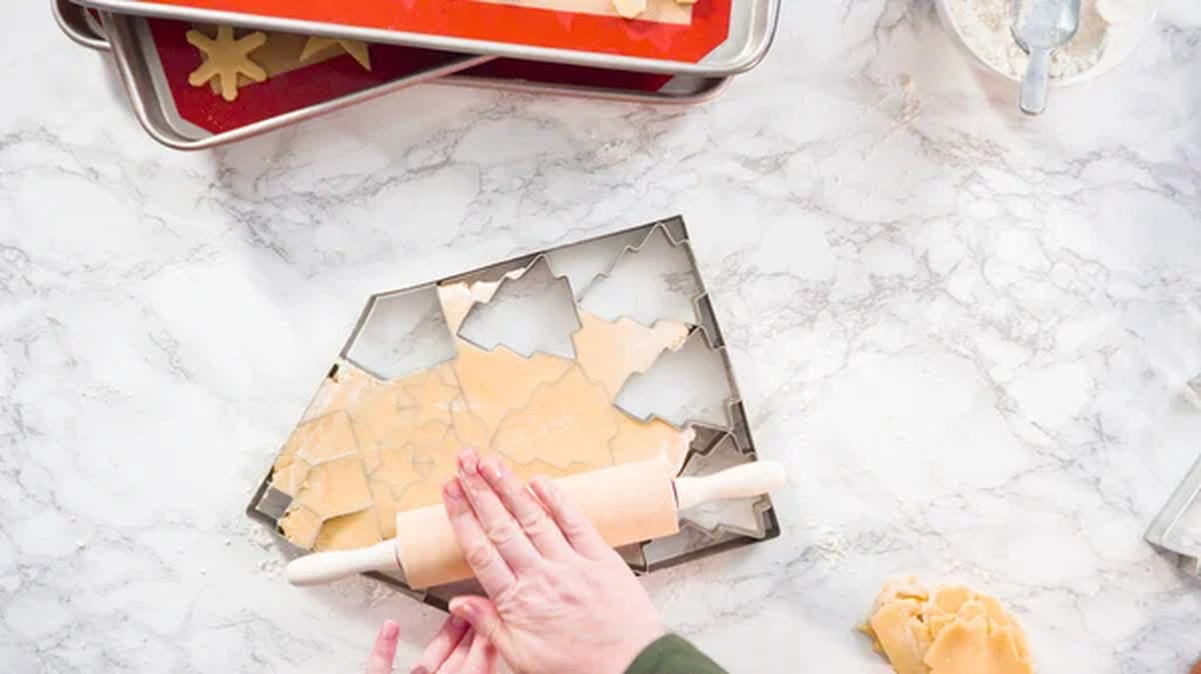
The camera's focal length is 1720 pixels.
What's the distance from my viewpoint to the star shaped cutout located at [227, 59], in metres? 1.109
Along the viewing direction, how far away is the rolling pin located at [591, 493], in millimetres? 1102
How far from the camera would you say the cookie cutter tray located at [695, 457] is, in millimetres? 1159
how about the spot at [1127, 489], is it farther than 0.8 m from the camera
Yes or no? Yes
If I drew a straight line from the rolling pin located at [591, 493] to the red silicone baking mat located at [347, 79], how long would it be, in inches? 12.4
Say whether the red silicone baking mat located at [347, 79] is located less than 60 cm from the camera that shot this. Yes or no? No
